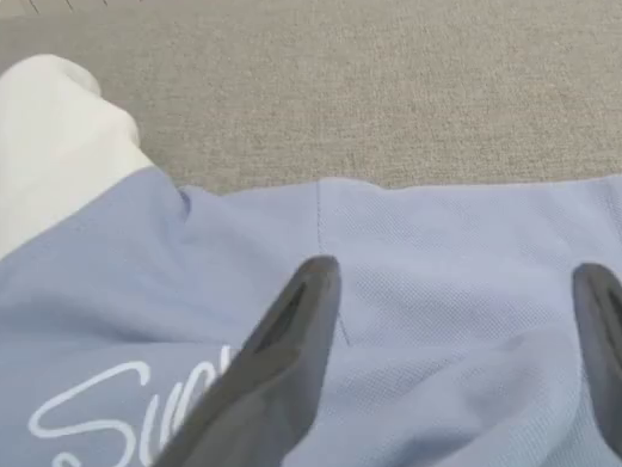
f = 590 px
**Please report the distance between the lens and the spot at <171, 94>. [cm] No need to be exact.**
Roughly 26cm.

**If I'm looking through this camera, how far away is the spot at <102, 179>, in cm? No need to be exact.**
Roughly 21cm.

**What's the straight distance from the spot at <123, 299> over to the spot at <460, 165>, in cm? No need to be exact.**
Roughly 12cm.

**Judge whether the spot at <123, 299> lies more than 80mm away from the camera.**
Yes.

